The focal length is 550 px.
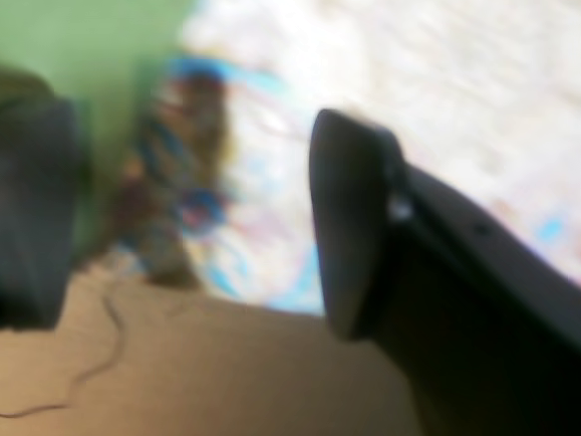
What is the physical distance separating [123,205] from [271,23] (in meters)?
0.07

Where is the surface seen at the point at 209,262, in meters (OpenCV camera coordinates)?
(-0.026, 0.014, 0.172)

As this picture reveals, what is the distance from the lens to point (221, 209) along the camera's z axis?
16.4cm

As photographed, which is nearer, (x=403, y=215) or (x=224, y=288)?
(x=403, y=215)

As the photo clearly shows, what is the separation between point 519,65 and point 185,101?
10.5cm

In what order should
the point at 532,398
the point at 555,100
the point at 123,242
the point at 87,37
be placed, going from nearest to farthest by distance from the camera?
1. the point at 532,398
2. the point at 87,37
3. the point at 123,242
4. the point at 555,100

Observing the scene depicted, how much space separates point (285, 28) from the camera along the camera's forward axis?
0.479 ft

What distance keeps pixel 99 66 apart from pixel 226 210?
0.187ft

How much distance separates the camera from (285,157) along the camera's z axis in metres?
0.16

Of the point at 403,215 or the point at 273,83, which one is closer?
the point at 403,215

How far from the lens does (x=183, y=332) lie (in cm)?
18.1

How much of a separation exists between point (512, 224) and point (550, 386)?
15.4 centimetres

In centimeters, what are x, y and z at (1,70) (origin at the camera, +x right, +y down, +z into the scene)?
(-7.1, -3.6, 12.3)

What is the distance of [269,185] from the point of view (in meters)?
0.17

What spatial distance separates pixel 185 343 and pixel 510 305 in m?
0.13

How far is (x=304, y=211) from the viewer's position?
0.574ft

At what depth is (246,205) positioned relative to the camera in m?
0.17

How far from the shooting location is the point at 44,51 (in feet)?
0.41

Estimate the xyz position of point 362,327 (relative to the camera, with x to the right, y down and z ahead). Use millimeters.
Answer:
(11, 18, 97)

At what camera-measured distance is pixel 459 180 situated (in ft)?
0.64

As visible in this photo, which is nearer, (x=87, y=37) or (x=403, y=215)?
(x=403, y=215)

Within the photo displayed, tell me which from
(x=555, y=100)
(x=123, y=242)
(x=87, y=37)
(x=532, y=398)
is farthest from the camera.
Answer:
(x=555, y=100)

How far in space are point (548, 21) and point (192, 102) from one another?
0.365ft
